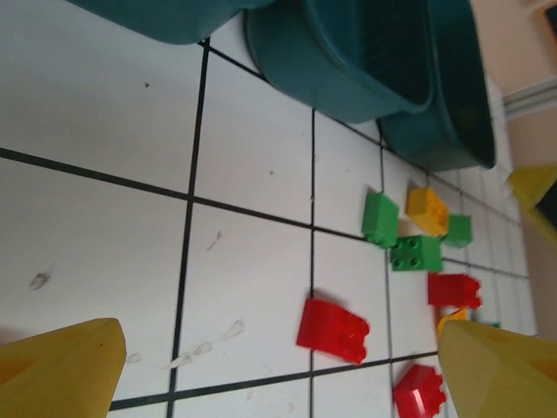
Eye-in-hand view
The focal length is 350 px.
### vertically in the picture, does the yellow lego at pixel [426, 209] go down or up to reach the red lego at pixel [332, 330]?
down

### The yellow lego at pixel [426, 209] is fixed in place; which horizontal direction should the red lego at pixel [332, 330] be shifted to reach it?
right

### Looking at the red lego at pixel [332, 330], would the yellow lego at pixel [426, 209] have to come closer to the camera or go farther from it to end up there?
closer

### Quick check: is the green lego at pixel [414, 252] too wide for fingers that open to 1 centimetre? Yes or no?
yes

### Do you think the red lego at pixel [332, 330] is narrow enough for the gripper fingers if they open to 1.4 centimetres? Yes or no?
no

